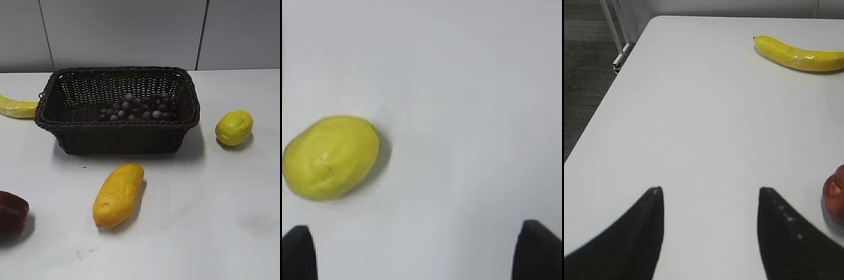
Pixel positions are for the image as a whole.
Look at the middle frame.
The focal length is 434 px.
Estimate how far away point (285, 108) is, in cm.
37.8
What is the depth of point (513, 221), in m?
0.385
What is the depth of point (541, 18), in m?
0.389
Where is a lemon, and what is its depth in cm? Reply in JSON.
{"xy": [329, 158], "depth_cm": 32.0}
